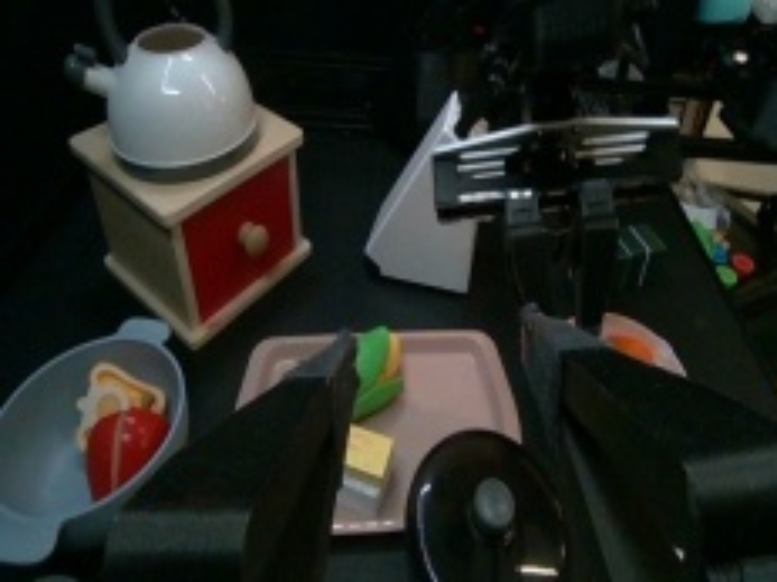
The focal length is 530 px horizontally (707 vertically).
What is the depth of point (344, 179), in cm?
64.2
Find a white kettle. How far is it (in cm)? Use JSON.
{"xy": [179, 105], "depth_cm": 41.2}
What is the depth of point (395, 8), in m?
0.811
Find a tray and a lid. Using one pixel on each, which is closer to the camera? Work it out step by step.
Tray: pixel (452, 381), depth ≈ 45.4 cm
Lid: pixel (486, 529), depth ≈ 33.8 cm
Comparison: 33.8 < 45.4
Closer: lid
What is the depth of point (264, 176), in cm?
46.8
